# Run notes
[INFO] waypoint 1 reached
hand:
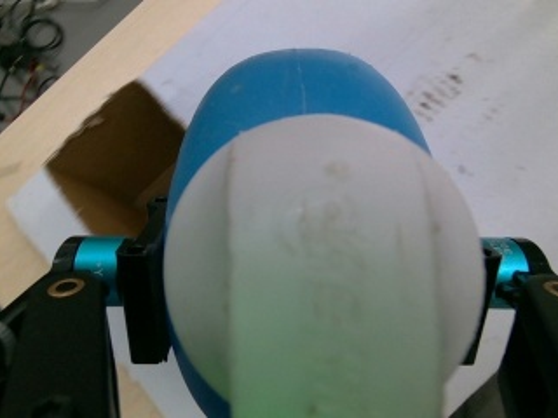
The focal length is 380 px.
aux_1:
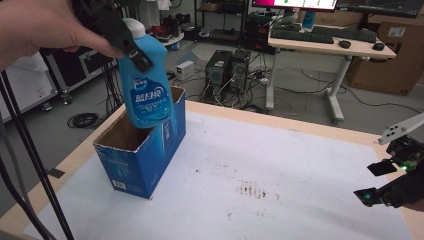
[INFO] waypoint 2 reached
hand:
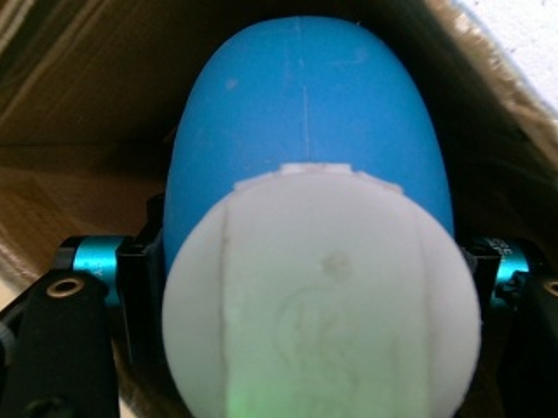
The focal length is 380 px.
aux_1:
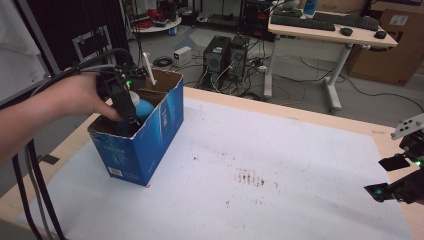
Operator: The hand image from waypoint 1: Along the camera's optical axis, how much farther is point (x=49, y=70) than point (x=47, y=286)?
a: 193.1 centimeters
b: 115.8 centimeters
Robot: b
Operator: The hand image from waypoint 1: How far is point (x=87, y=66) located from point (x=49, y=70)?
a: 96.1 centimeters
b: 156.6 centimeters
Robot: a
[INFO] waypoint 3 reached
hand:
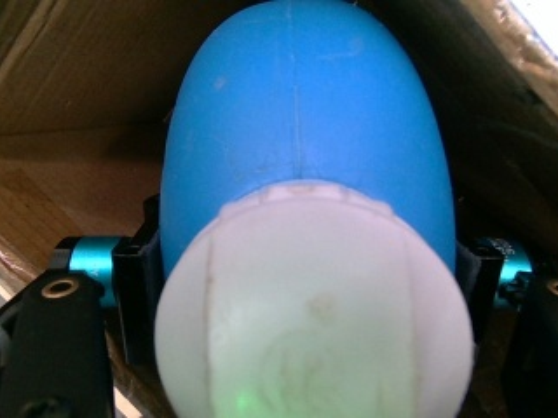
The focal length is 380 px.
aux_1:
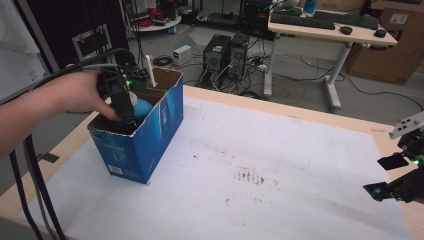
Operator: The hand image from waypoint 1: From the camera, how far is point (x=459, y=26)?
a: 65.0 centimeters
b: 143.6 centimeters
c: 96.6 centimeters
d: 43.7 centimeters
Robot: d
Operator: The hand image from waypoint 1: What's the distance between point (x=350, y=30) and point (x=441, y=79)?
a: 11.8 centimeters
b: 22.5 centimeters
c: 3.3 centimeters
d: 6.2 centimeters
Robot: a
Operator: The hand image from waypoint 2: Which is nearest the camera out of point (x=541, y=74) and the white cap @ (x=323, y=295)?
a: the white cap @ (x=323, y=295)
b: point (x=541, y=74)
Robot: a
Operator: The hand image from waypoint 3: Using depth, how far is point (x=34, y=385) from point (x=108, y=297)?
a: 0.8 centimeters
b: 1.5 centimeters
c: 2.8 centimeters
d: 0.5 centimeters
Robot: c
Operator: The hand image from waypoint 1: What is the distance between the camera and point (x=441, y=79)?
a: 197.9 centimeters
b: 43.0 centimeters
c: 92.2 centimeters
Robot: b
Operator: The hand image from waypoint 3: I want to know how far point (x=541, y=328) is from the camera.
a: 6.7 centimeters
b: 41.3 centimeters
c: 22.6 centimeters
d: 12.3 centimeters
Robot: a
